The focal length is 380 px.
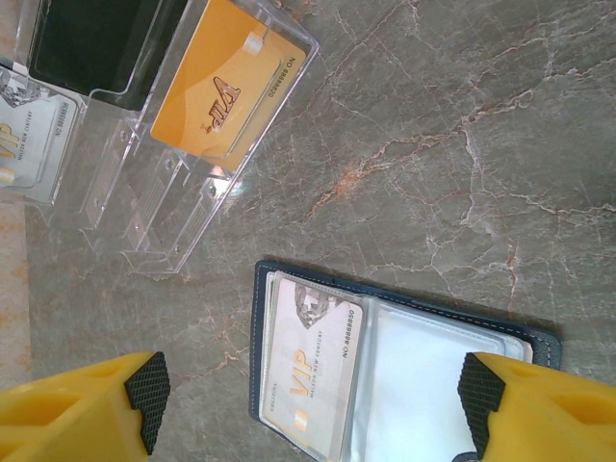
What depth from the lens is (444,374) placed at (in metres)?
0.158

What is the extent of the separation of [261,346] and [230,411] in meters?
0.068

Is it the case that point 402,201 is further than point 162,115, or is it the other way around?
point 162,115

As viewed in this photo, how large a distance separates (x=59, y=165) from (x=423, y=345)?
258 mm

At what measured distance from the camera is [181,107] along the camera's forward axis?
0.209m

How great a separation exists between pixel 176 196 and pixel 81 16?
0.423ft

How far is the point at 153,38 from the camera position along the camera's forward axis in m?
0.203

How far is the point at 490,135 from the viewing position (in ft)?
0.493

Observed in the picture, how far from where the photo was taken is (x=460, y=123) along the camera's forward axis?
15.7 cm

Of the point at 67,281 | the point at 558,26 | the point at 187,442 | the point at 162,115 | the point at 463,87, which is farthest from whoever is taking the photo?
the point at 67,281

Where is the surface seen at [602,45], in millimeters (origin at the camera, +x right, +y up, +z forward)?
(99, 62, 127)

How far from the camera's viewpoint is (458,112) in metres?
0.157

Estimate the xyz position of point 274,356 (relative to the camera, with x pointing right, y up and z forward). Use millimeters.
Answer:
(-22, -75, 219)

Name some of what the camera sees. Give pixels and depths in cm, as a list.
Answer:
- orange card [226,82]: 20.3 cm
- card holder [257,346]: 23.3 cm

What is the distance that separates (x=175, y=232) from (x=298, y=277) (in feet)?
0.439

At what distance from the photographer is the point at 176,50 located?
20.3 centimetres

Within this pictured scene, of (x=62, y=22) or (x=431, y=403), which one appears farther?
(x=62, y=22)

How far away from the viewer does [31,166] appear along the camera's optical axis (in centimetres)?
25.1
